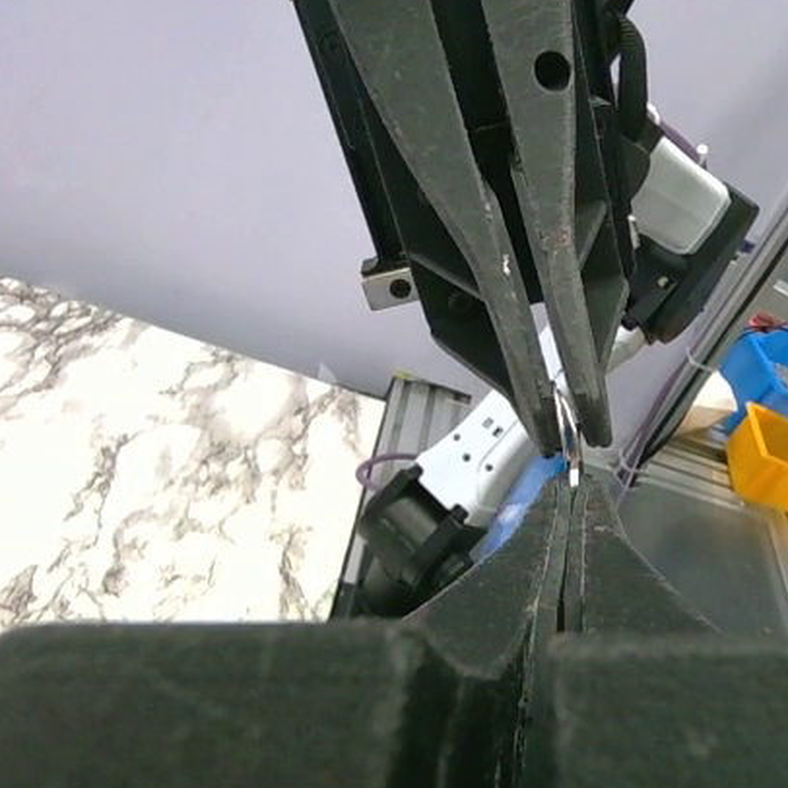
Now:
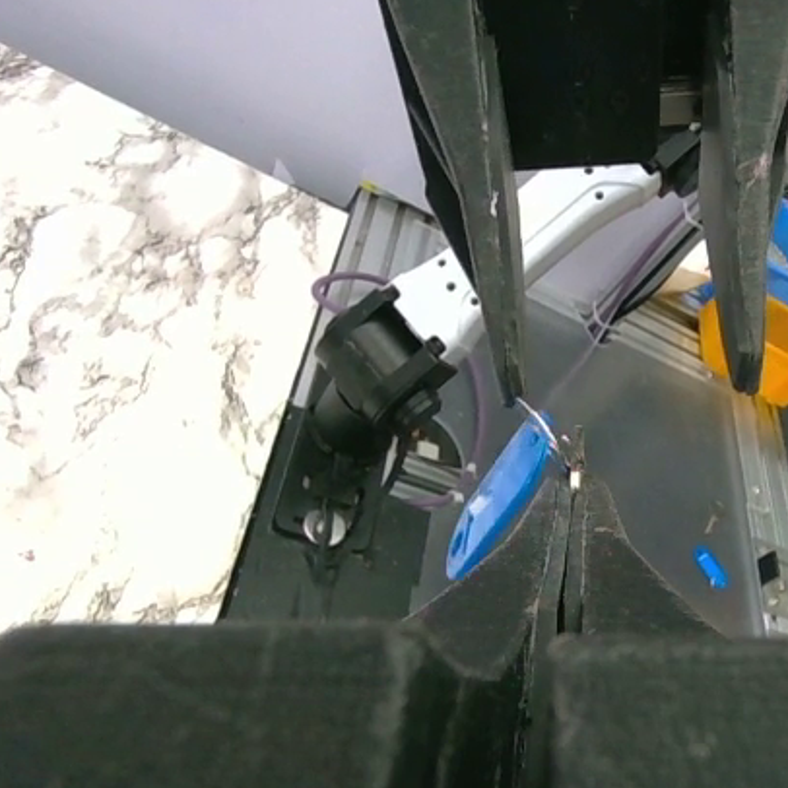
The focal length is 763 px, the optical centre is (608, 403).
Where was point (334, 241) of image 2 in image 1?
[374, 428]
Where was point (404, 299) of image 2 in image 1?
[427, 475]
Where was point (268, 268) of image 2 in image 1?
[316, 461]
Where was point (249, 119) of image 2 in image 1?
[294, 333]
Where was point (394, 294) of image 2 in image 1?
[418, 471]
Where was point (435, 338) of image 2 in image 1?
[458, 506]
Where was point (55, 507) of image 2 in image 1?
hidden
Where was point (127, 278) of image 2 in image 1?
[194, 486]
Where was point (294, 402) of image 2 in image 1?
[345, 579]
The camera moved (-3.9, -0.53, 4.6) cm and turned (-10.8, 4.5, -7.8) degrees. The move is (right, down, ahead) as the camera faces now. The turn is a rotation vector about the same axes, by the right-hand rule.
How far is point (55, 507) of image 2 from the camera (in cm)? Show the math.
In image 1: hidden, so can't triangulate
Depth: about 45.8 cm
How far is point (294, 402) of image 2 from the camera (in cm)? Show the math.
In image 1: (345, 579)
Lens distortion: small
With the camera's turn undone = (345, 579) rotated by (10.8, -4.5, 7.8) degrees = (270, 394)
Shift in x = 270 - 294 = -24 px
Pixels from centre = 270 - 608 = -338 px
Depth = (focal length * move right - pixels from centre * move ahead) / shift = (763 * (-3.9) - (-338) * 4.6) / (-24) = (-2975.7 - (-1554.8)) / (-24) = -1420.9 / (-24) = 59.2 cm
